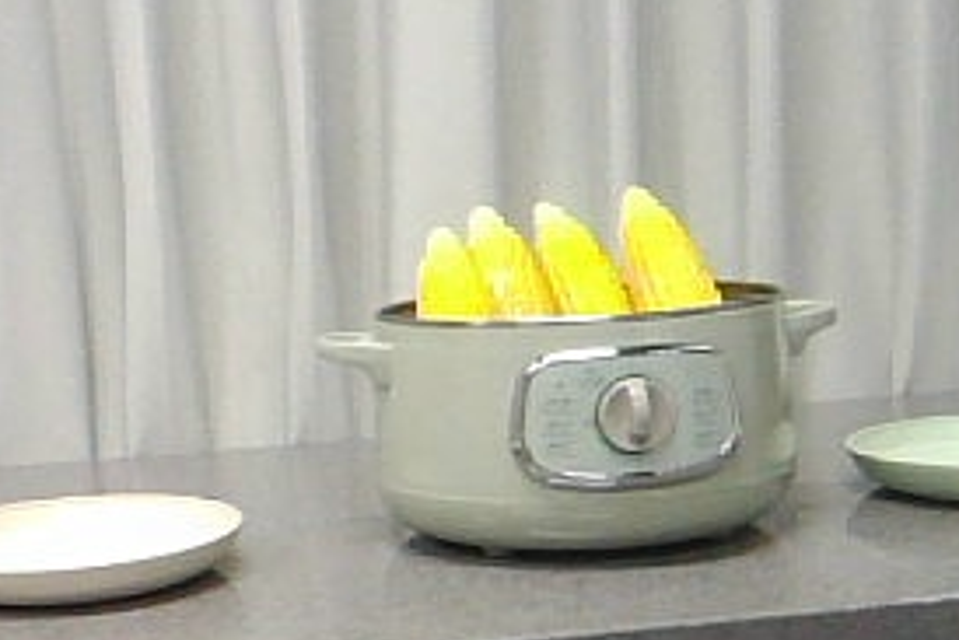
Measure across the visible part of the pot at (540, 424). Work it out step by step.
True size ≈ 22.6 cm
Edges: (378, 435), (790, 408)
Size in pixels = √((790 - 378)² + (435 - 408)²) = 413 px
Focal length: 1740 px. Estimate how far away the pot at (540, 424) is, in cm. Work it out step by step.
Distance = focal length × true size / size in pixels = 1740 × 22.6 / 413 = 95.2 cm
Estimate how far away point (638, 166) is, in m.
1.397
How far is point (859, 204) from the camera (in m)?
1.456
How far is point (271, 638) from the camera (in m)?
0.831
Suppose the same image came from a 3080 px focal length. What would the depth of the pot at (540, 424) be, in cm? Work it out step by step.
Distance = focal length × true size / size in pixels = 3080 × 22.6 / 413 = 168.5 cm
